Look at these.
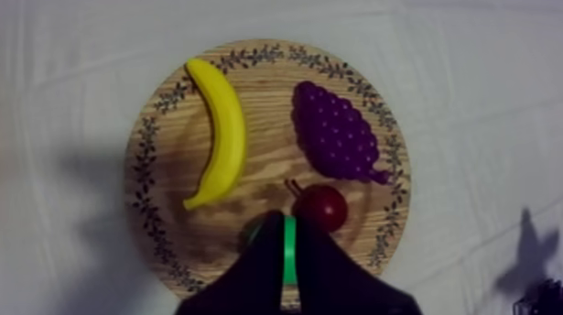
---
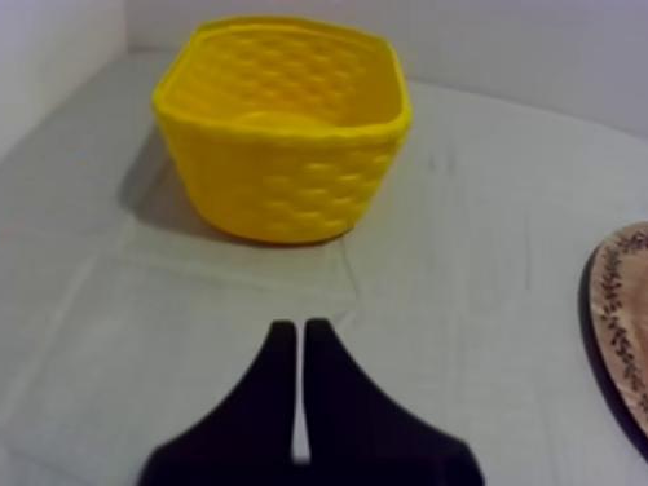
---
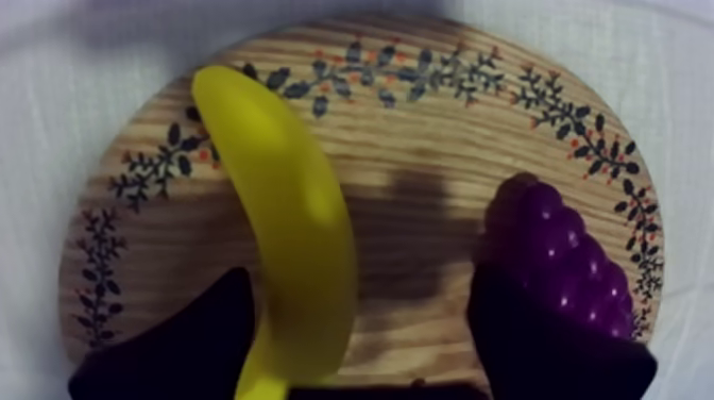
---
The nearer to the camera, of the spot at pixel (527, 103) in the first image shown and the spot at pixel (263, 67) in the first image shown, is the spot at pixel (263, 67) in the first image shown.
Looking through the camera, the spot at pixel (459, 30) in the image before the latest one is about 0.618 m away.
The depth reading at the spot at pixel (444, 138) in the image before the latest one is 0.576 m.
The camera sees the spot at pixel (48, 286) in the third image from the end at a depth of 0.331 m.
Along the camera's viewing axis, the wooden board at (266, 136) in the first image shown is 0.400 m out.
